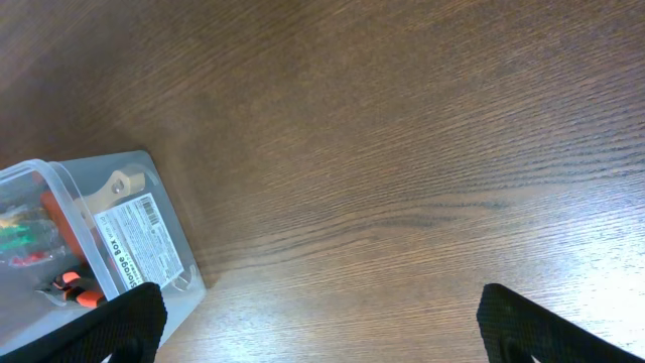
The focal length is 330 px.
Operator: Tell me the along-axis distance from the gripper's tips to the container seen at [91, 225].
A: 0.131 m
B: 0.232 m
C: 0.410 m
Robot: A
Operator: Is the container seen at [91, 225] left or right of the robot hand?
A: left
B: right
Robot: A
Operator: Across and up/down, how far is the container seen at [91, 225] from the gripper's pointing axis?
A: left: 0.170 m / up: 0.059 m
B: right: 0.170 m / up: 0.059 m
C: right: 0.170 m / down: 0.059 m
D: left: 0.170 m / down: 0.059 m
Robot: D
